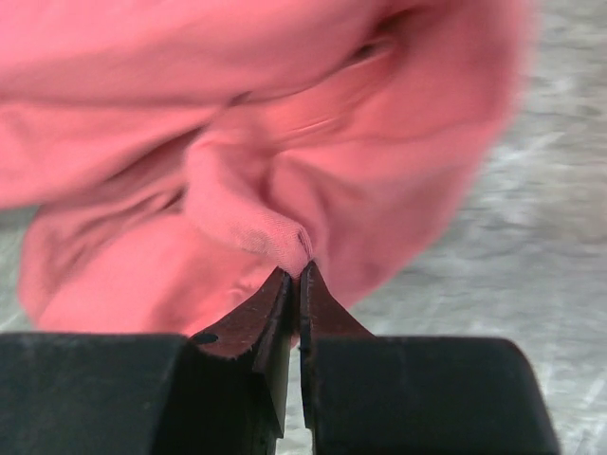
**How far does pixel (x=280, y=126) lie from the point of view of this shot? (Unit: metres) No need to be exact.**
About 0.19 meters.

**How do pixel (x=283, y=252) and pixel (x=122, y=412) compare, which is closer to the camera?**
Pixel (x=122, y=412).

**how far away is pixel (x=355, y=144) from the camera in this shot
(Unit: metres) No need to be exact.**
About 0.18 meters.

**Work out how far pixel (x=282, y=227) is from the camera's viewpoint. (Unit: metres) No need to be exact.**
About 0.15 meters.

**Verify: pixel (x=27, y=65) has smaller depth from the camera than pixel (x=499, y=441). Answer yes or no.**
No.

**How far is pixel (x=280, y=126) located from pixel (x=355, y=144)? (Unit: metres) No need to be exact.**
About 0.04 meters.

